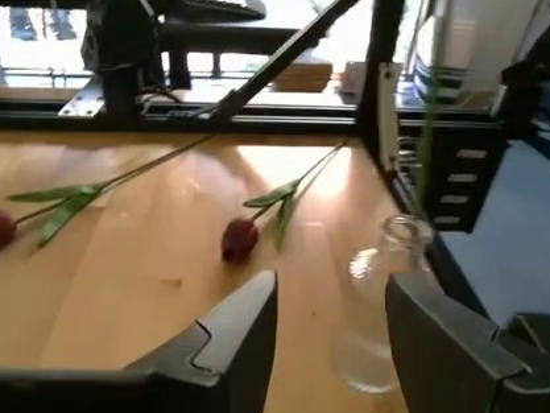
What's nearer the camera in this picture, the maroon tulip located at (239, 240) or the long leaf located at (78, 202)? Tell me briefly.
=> The maroon tulip, I think.
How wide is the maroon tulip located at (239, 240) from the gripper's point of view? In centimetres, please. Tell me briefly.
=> It measures about 3.4 centimeters.
